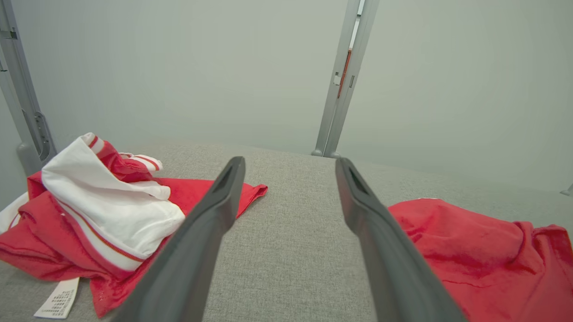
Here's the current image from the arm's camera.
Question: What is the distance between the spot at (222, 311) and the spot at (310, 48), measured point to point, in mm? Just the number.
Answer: 648

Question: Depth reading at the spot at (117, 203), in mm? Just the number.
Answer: 194

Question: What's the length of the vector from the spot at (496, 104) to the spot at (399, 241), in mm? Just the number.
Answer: 911

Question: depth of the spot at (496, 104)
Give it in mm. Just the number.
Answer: 694

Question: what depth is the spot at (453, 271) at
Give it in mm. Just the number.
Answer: 220

